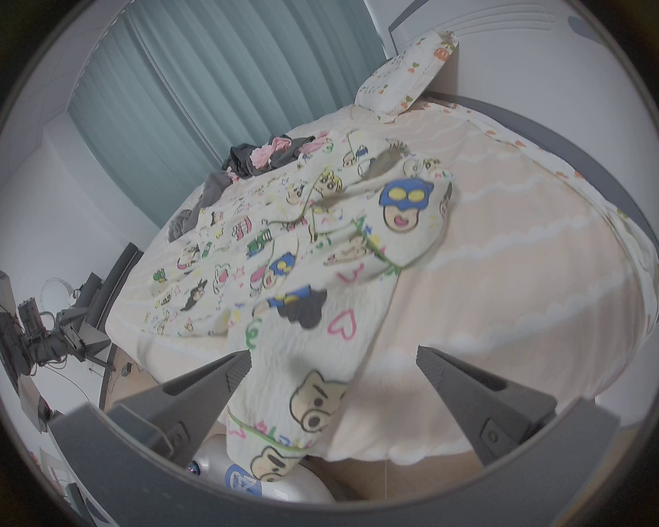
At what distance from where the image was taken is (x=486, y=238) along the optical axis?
13.0 centimetres

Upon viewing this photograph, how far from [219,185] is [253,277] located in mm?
652

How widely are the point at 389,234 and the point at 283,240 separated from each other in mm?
136

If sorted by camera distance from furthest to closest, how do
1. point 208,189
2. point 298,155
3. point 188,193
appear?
point 188,193 > point 208,189 > point 298,155

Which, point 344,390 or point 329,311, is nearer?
point 344,390

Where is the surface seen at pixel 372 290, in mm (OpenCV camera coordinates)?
(35, 21, 141)

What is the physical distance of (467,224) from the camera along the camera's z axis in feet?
0.481

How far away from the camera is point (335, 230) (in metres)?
0.180

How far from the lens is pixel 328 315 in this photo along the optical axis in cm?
13.1

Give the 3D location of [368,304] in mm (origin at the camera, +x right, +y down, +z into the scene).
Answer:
(31, 32, 136)

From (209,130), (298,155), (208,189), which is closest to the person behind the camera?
(298,155)

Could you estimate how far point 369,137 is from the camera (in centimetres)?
22.6

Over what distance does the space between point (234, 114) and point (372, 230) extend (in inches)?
70.31

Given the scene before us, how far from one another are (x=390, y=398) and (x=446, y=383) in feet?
0.180

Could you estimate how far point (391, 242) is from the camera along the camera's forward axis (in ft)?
0.469

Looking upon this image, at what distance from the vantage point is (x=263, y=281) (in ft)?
0.637

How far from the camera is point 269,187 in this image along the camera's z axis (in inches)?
15.03

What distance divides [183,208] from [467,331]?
1.467 metres

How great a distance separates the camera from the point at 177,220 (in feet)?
1.661

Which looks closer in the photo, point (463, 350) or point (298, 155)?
point (463, 350)

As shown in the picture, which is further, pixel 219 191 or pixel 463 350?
pixel 219 191

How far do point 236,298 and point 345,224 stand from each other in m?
0.155

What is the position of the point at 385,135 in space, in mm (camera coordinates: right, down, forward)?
(143, -323, 375)
